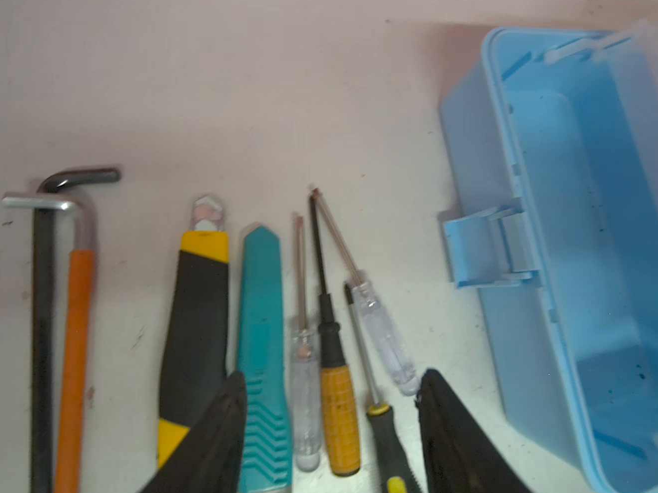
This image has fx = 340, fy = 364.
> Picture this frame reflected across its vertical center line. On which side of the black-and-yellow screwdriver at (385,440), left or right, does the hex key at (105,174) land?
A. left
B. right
B.
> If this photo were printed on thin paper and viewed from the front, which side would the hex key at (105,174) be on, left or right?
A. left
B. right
A.
